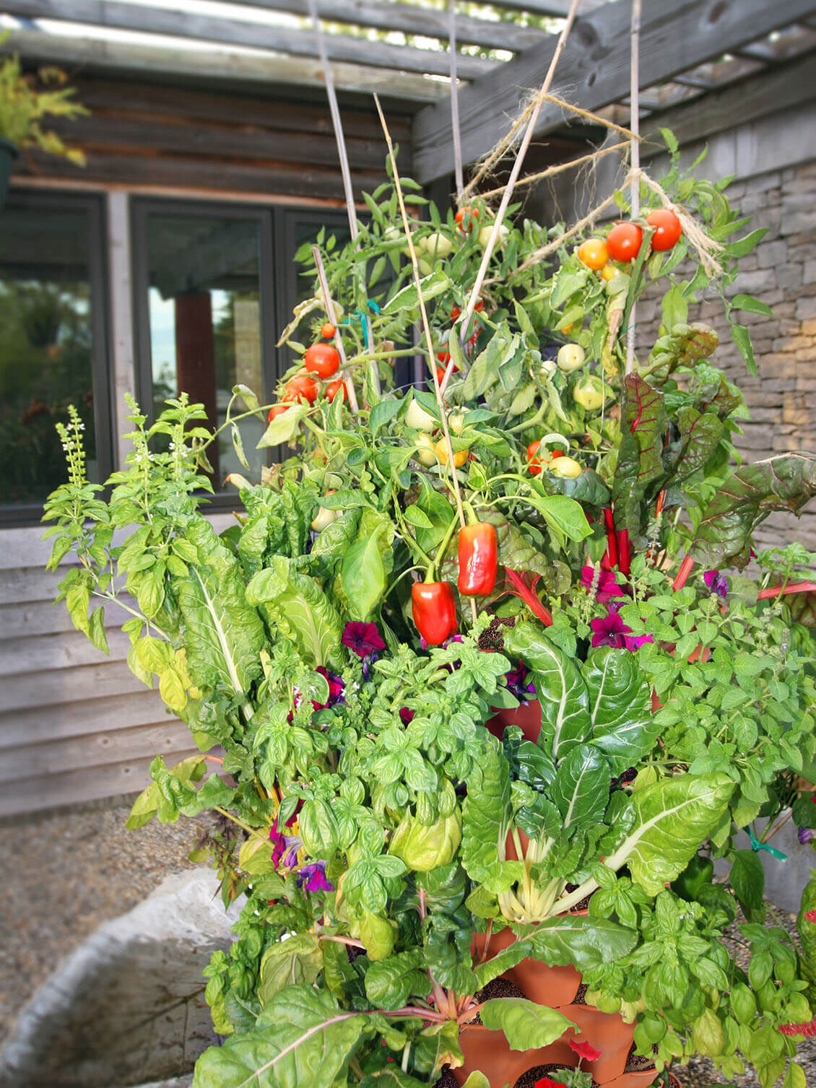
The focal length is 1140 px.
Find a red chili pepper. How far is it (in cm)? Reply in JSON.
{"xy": [476, 559], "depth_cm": 129.2}
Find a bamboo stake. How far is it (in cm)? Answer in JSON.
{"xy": [427, 330], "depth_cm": 131.9}
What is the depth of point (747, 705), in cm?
139.3
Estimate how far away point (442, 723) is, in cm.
125.5
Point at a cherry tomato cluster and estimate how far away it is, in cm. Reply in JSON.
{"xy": [630, 242], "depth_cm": 150.6}
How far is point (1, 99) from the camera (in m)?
0.917
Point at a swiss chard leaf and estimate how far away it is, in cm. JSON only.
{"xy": [219, 616], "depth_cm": 150.7}
